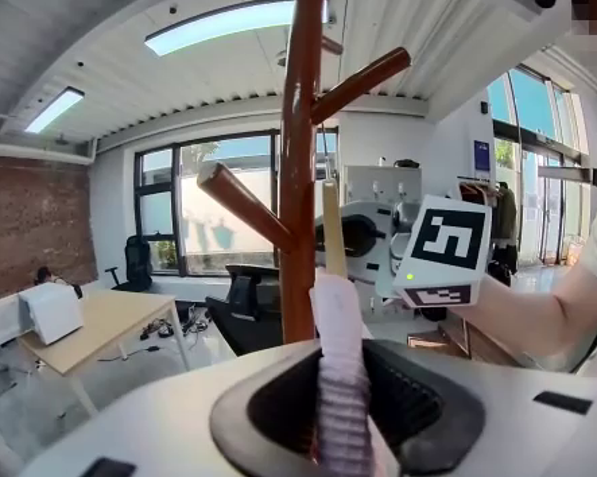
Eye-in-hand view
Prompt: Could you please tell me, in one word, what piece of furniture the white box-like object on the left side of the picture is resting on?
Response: Table

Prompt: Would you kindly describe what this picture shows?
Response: A wide-angle view of a bright room shows a gripper close to a reddish-brown wooden stand with angled pegs, with a person's arm and a device bearing a black-and-white marker on the right.

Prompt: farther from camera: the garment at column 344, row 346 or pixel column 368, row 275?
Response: Pixel column 368, row 275.

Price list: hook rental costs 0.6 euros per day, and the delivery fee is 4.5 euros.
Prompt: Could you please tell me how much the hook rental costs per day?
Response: 0.6 euros

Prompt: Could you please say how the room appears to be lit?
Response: Daylight and ceiling lights

